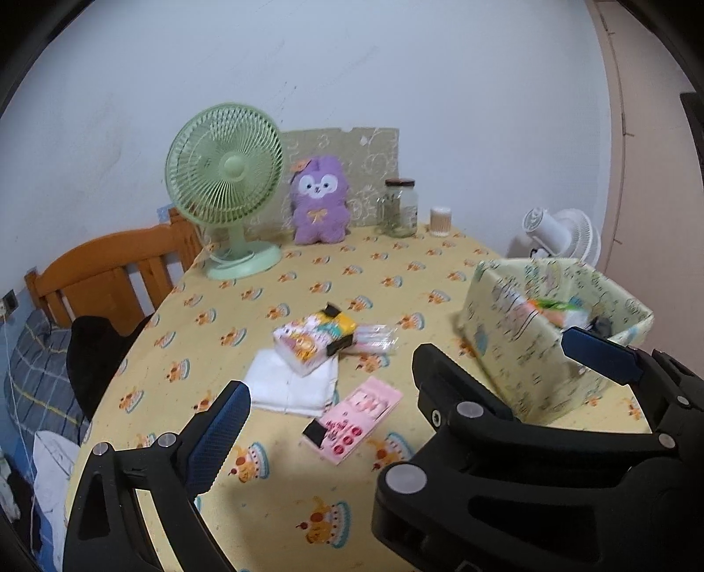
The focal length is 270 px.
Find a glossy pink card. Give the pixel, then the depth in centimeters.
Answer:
(352, 418), 21.5 centimeters

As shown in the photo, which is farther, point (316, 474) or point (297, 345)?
point (297, 345)

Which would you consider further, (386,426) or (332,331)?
(332,331)

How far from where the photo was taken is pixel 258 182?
40.7cm

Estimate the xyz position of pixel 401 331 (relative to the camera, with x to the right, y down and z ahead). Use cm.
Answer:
(5.6, 3.0, 32.9)

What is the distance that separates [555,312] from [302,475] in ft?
0.957

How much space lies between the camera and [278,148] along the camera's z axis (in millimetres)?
403

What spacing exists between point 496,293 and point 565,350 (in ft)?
0.348

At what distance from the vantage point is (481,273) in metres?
0.251

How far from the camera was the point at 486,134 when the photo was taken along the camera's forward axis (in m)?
0.627

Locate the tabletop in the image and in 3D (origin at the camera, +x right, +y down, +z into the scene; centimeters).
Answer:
[282,506], at (-5.3, 14.5, 15.4)

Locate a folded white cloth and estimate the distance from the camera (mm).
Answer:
(291, 387), 233 mm

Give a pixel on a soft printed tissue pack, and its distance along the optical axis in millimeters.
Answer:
[313,337], 248 millimeters

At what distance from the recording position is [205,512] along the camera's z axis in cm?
13.9

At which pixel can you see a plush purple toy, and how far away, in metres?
(319,200), 0.574 metres

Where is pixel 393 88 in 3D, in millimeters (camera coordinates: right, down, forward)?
(99, -574, 532)

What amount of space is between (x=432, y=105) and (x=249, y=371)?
29.96 inches

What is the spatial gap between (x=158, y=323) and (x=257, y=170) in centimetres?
30.2

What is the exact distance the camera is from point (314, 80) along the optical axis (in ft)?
1.619

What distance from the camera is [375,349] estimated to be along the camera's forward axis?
0.286 meters

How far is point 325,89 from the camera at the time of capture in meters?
0.512
